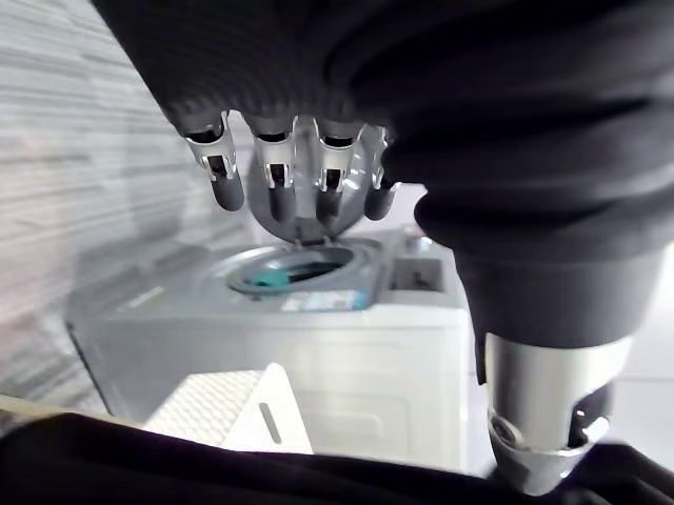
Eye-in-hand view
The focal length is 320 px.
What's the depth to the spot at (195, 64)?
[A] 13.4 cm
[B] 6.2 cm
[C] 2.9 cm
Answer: [B] 6.2 cm
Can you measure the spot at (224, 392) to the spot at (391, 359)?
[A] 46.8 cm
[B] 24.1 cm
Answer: [B] 24.1 cm
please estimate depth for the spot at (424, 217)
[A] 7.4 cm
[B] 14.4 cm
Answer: [A] 7.4 cm
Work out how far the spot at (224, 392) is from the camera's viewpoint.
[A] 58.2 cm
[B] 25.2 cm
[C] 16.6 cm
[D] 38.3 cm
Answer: [D] 38.3 cm
